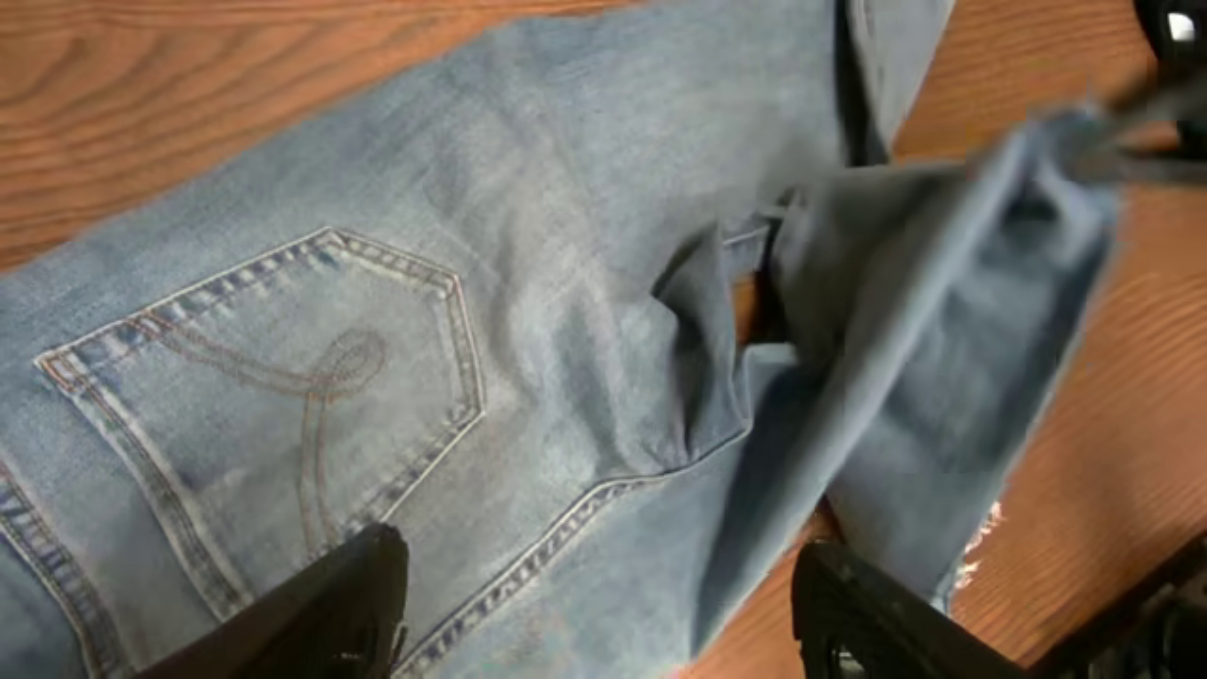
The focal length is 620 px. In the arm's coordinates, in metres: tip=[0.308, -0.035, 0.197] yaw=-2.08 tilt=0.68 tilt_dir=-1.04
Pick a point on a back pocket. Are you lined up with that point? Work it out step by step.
Back pocket: at (278, 395)
Going straight down, the gripper lands at: (439, 459)
Offset right in the picture ≈ -0.070 m
Offset up in the picture ≈ 0.029 m
Picture right, in the arm's axes = (cos(yaw), sin(yaw)) = (cos(-2.08), sin(-2.08)) = (-0.487, -0.873)
Picture up, in the arm's axes = (-sin(yaw), cos(yaw)) = (0.873, -0.487)
Move = offset right * picture right + offset up * picture up = -0.070 * (-0.487, -0.873) + 0.029 * (0.873, -0.487) = (0.059, 0.047) m
Goal = tip + move = (0.308, -0.035) + (0.059, 0.047) = (0.367, 0.012) m
Distance to move = sqrt(0.059^2 + 0.047^2) = 0.075 m
Lined up (within 0.02 m)? 0.075 >= 0.02, so no
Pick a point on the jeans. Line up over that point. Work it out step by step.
Jeans: at (396, 331)
Going straight down, the gripper lands at: (439, 459)
Offset right in the picture ≈ -0.021 m
Offset up in the picture ≈ 0.059 m
Picture right, in the arm's axes = (cos(yaw), sin(yaw)) = (cos(-2.08), sin(-2.08)) = (-0.487, -0.873)
Picture up, in the arm's axes = (-sin(yaw), cos(yaw)) = (0.873, -0.487)
Move = offset right * picture right + offset up * picture up = -0.021 * (-0.487, -0.873) + 0.059 * (0.873, -0.487) = (0.062, -0.010) m
Goal = tip + move = (0.308, -0.035) + (0.062, -0.010) = (0.370, -0.045) m
Distance to move = sqrt(0.062^2 + (-0.010)^2) = 0.063 m
Lined up already (within 0.02 m)? 0.063 >= 0.02, so no
